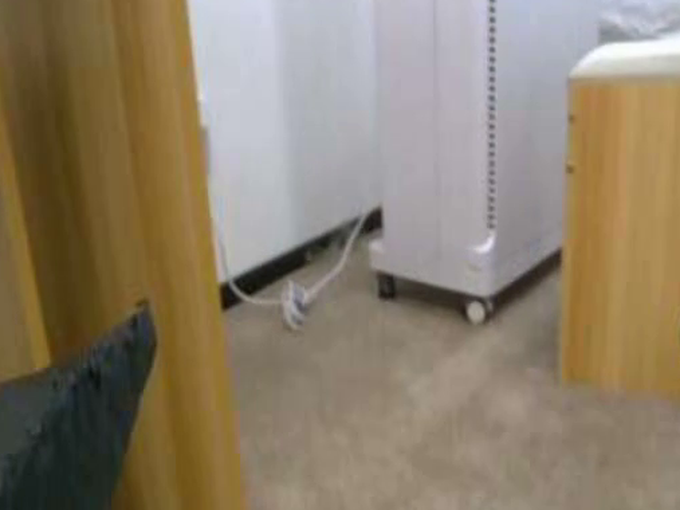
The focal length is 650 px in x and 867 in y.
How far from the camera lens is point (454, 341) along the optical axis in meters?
1.303

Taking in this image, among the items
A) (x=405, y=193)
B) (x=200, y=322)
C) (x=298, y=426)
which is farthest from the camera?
(x=405, y=193)

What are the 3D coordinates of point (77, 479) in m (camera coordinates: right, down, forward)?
(-0.037, 0.024, 0.092)

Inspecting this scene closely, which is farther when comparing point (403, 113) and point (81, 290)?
point (403, 113)

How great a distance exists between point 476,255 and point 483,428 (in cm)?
36.8

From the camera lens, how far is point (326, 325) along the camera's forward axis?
144.0cm

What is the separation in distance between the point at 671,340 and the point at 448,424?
0.372 m

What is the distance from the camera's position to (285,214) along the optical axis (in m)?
1.718

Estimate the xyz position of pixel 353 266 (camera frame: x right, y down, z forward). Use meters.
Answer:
(0.038, 0.026, 1.747)

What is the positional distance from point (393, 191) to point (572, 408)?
563 mm

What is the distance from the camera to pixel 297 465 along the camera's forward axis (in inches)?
38.96

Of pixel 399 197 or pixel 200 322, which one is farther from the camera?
pixel 399 197

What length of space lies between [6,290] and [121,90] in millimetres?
198

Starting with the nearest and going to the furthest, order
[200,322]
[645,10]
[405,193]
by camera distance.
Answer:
[200,322] → [405,193] → [645,10]

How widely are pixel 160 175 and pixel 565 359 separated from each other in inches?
29.87

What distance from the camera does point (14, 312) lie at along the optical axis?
67.7 cm

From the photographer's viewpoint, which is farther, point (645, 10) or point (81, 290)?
point (645, 10)

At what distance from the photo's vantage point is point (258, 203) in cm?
165.1

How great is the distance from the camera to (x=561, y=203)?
1540 mm

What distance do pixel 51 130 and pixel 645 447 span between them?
85.2 centimetres

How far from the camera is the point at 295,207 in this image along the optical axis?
5.735 feet

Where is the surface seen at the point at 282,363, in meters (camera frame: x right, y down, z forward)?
(-0.114, 0.165, 1.304)

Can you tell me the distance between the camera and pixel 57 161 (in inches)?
29.52
